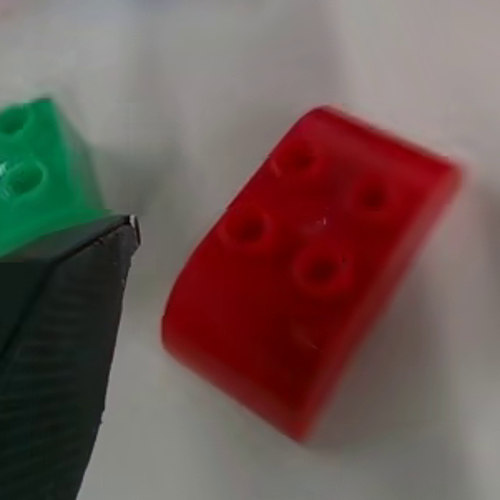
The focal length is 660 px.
The longest side of the long red block located at (284,286) is approximately 0.056 metres.
Edge to edge, the long red block located at (284,286) spans 0.033 metres.
